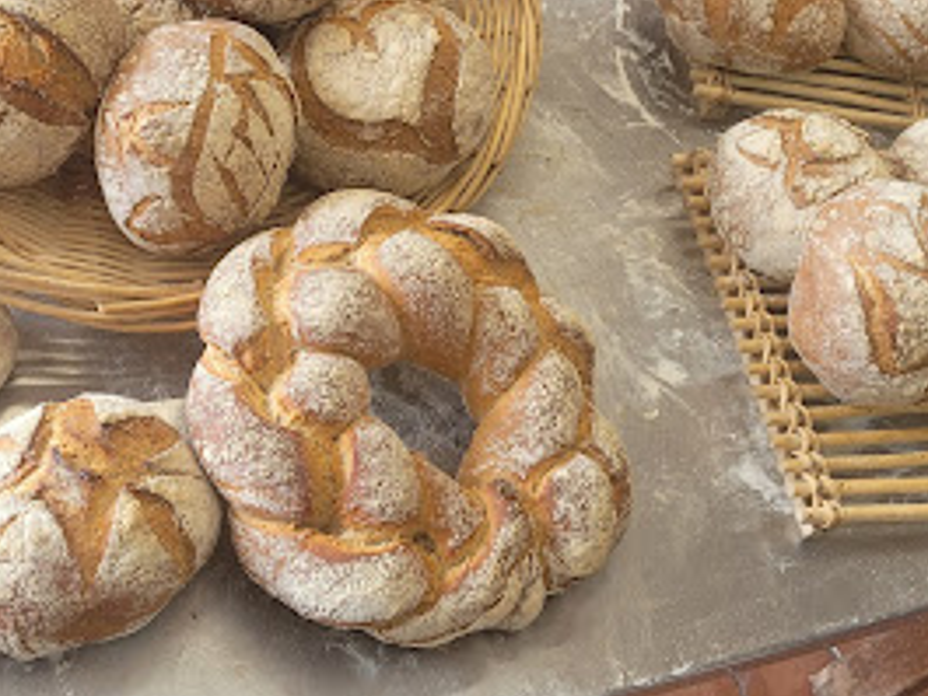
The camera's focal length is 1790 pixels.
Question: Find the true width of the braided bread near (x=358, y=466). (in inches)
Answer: The braided bread near (x=358, y=466): about 11.1 inches.

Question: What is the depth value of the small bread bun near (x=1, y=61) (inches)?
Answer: Depth: 44.0 inches.

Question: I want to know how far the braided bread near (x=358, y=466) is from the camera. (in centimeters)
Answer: 105.1 centimeters, roughly.

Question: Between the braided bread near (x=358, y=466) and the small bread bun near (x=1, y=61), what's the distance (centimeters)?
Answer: 34.0 centimeters

